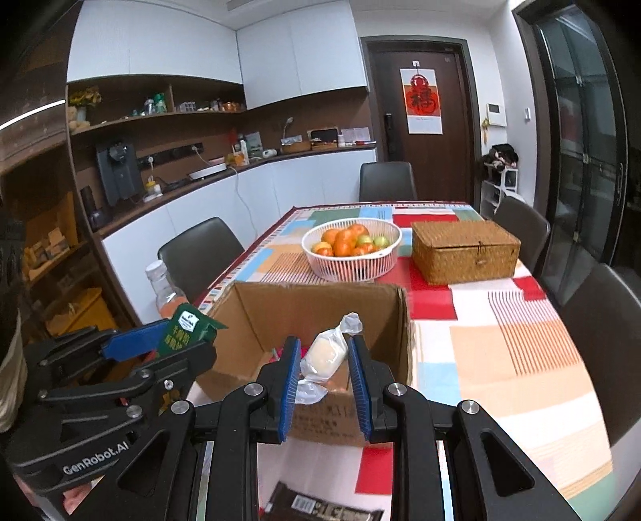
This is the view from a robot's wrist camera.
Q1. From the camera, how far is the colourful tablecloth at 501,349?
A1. 32.9 centimeters

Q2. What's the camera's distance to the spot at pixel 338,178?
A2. 188.2 centimeters

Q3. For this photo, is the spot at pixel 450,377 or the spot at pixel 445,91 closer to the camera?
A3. the spot at pixel 450,377

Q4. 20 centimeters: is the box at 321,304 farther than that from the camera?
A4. yes

